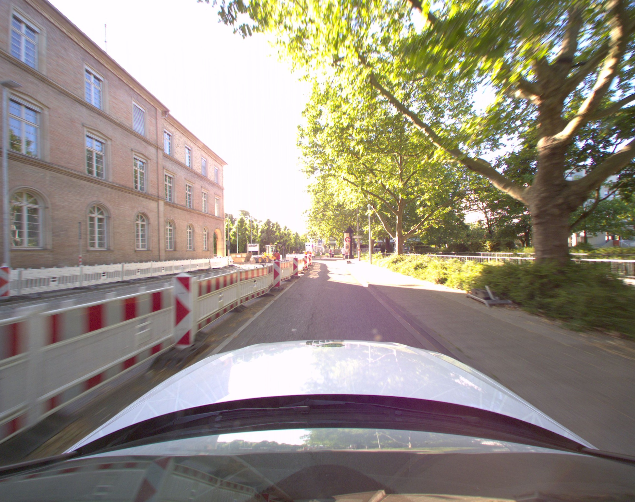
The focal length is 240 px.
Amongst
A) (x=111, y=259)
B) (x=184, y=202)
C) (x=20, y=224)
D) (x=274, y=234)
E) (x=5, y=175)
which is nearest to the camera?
(x=5, y=175)

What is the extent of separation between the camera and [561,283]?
15.4ft

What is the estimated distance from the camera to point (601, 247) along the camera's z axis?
1066cm

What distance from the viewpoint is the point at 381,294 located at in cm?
784

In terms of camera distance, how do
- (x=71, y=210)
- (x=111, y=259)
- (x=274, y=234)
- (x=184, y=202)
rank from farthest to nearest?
(x=274, y=234) → (x=184, y=202) → (x=111, y=259) → (x=71, y=210)

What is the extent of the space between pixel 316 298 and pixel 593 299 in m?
6.20

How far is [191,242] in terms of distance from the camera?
80.6 ft

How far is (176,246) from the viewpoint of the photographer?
21.7m

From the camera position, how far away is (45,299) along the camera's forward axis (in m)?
8.96

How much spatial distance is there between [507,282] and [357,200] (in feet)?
48.1

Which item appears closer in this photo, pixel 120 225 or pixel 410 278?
pixel 410 278

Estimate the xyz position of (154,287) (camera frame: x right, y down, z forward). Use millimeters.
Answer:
(-8377, 1893, 11890)

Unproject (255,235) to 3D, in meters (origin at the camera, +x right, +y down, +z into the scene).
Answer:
(-18.03, -3.79, 64.33)

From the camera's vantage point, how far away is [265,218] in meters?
56.5

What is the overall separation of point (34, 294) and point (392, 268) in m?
16.6

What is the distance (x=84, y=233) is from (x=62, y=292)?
4.86m

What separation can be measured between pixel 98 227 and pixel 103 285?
4856mm

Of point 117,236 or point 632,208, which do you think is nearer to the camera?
point 117,236

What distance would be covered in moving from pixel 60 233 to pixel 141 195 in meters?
6.14

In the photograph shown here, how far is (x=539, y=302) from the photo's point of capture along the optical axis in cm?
480

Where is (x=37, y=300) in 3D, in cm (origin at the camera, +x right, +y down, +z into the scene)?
(-1058, 187, 885)

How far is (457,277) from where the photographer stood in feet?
25.8

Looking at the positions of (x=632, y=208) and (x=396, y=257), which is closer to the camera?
(x=396, y=257)
